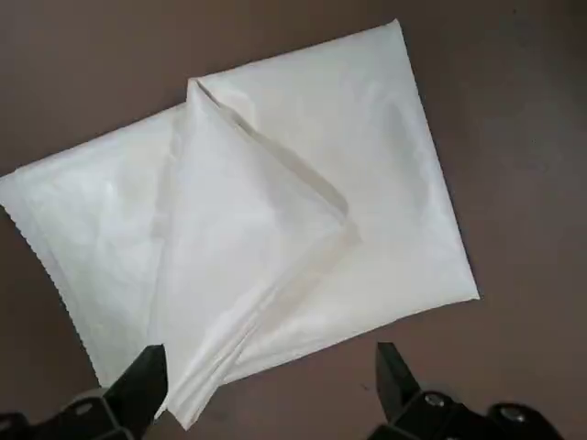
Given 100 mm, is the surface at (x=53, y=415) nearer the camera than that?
No

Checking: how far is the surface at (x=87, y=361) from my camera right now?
Approximately 323 mm

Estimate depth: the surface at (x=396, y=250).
Approximately 317 mm

